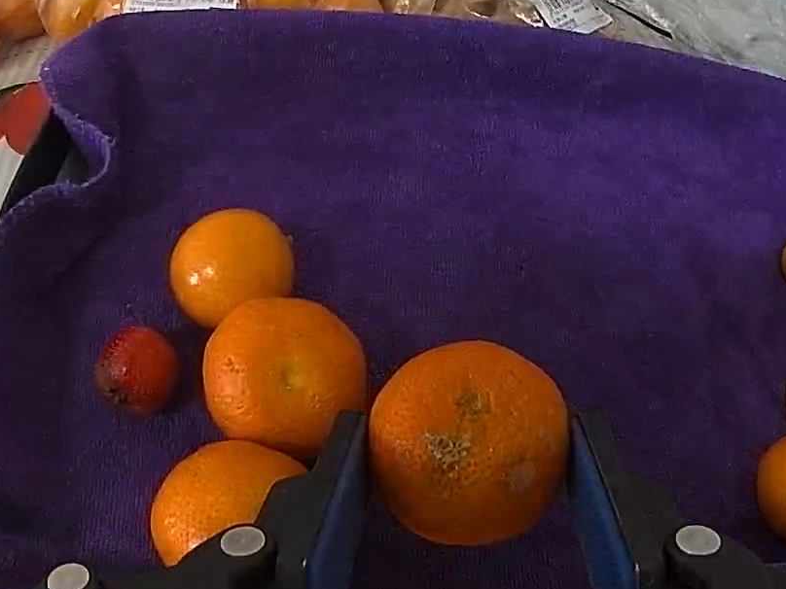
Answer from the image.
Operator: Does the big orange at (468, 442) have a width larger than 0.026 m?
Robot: yes
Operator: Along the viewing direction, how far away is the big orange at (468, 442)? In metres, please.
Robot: ~0.101 m
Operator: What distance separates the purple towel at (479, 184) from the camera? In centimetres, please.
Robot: ~21.0 cm
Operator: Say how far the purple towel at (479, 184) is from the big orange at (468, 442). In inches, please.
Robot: ~4.9 in
